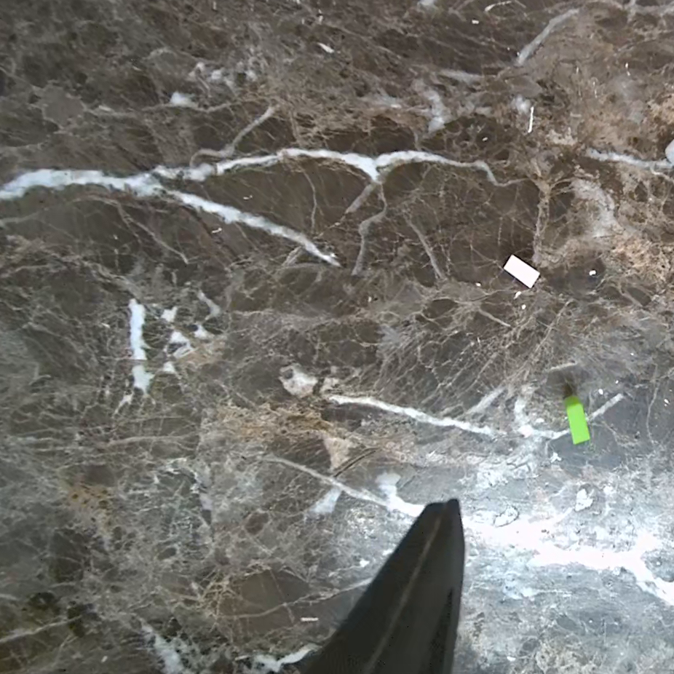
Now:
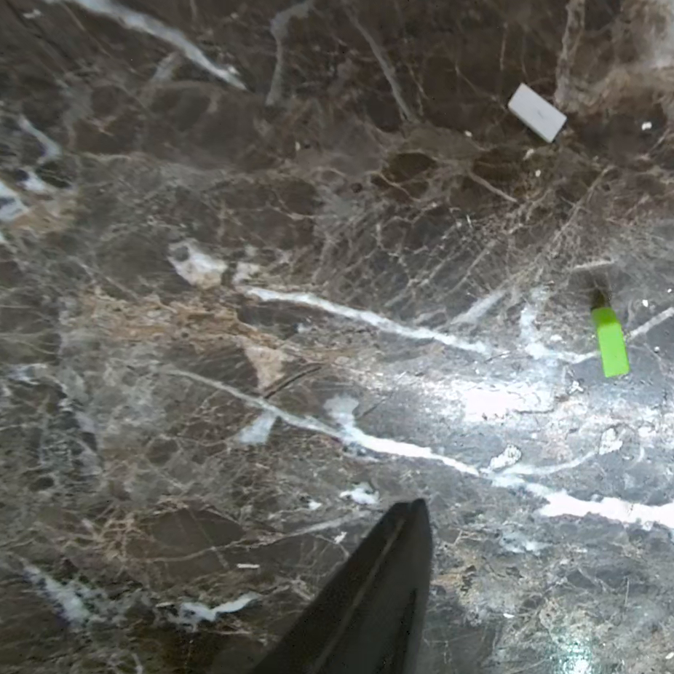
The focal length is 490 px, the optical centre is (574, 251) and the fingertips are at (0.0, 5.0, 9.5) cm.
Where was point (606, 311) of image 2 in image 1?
[574, 398]
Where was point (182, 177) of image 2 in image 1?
[294, 323]
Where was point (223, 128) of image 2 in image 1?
[323, 291]
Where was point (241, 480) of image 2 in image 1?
[311, 544]
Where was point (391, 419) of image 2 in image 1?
[423, 488]
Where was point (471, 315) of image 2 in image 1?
[480, 407]
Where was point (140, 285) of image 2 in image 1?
[258, 397]
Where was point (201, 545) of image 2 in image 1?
[276, 602]
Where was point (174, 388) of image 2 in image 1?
[271, 472]
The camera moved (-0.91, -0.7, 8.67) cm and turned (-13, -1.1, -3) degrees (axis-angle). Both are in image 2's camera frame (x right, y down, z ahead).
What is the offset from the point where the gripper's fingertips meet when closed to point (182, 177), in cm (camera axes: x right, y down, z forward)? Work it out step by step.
Same point in image 1: (294, 323)
Lens distortion: small
Without the rotation = (294, 323) rotated by (13, 1.1, 3) degrees = (307, 197)
Disparity in x = 307 - 182 = 125 px
Pixels from centre = 307 - 574 = -267 px
Depth = (focal length × move right - pixels from centre × move ahead) / disparity = (490 × (-0.91) - (-267) × 8.67) / 125 = (-445.9 - (-2314.89)) / 125 = 1868.99 / 125 = 15.0 cm
Right of the camera ≈ -12.1 cm
Down from the camera ≈ -2.1 cm
From the fingertips = (right, down, depth) - fingertips = (-12.1, -2.1, 15.0) - (0.0, 5.0, 9.5) = (-12.1, -7.1, 5.5) cm
Is that point where the fingertips would close? no
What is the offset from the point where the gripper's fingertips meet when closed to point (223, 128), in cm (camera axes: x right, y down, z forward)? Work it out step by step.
Same point in image 1: (323, 291)
Lens distortion: small
Without the rotation = (323, 291) rotated by (13, 1.1, 3) degrees = (333, 166)
Disparity in x = 333 - 223 = 110 px
Pixels from centre = 333 - 574 = -241 px
Depth = (focal length × move right - pixels from centre × move ahead) / disparity = (490 × (-0.91) - (-241) × 8.67) / 110 = (-445.9 - (-2089.47)) / 110 = 1643.57 / 110 = 14.9 cm
Right of the camera ≈ -10.7 cm
Down from the camera ≈ -3.5 cm
From the fingertips = (right, down, depth) - fingertips = (-10.7, -3.5, 14.9) - (0.0, 5.0, 9.5) = (-10.7, -8.5, 5.4) cm
Is that point where the fingertips would close? no
